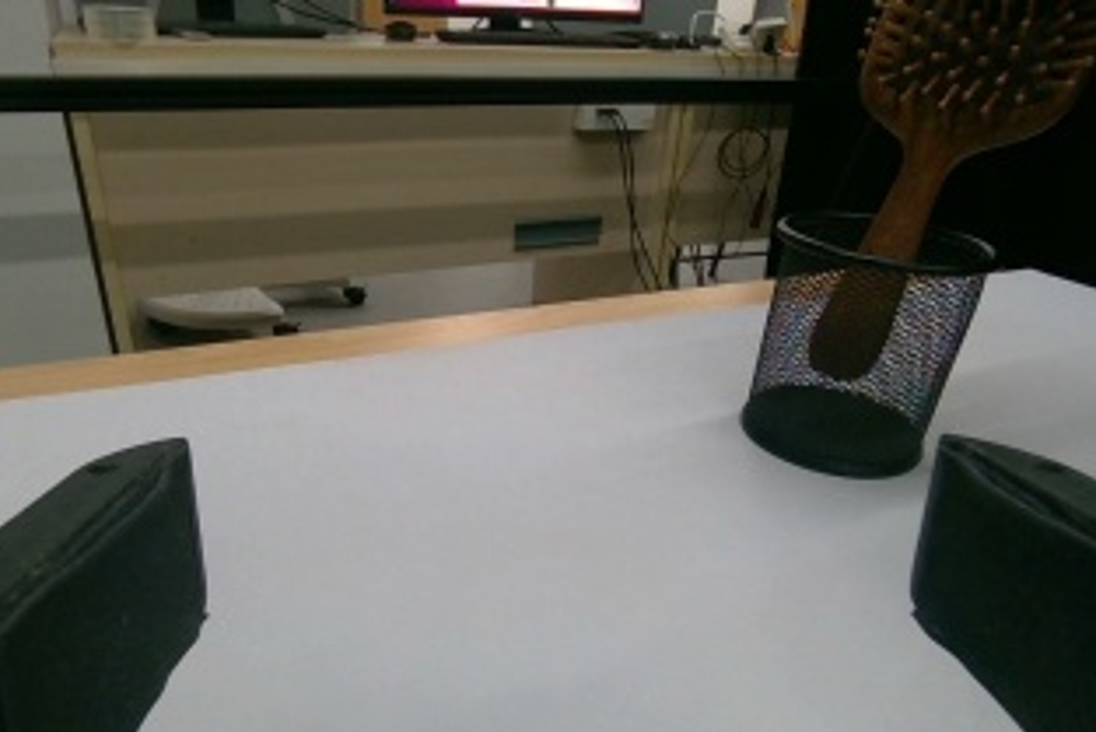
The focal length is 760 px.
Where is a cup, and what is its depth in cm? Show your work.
Position in the image: (835, 422)
Opposite edges: (841, 475), (882, 262)
Apparent size = √((882 − 841)² + (475 − 262)²) = 217 px
Actual size ≈ 9.5 cm
Distance = focal length × actual size ÷ apparent size = 760 × 9.5 ÷ 217 = 33.3 cm
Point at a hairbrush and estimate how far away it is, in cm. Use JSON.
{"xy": [975, 68], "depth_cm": 30.9}
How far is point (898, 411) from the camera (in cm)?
32.5
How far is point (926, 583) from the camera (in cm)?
9.3
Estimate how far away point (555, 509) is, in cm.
30.7
